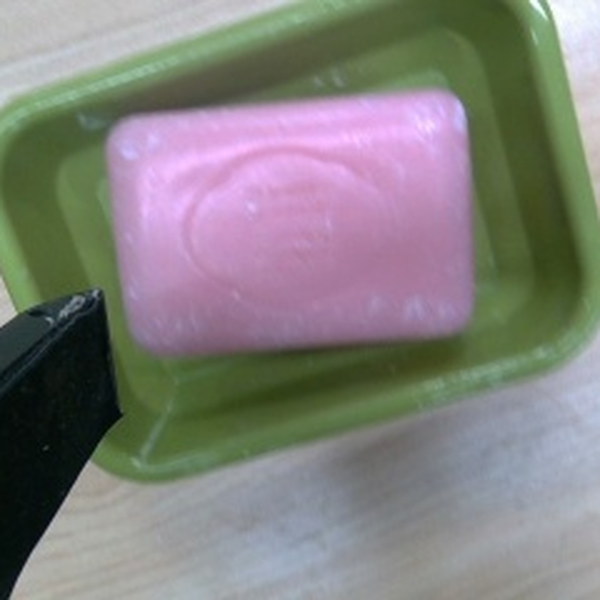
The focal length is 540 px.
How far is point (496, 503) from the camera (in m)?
0.167
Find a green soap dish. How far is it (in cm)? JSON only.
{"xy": [221, 408], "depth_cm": 13.9}
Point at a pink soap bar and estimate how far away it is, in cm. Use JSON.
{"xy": [293, 206], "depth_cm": 10.5}
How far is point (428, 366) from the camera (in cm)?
12.8
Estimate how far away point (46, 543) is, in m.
0.172
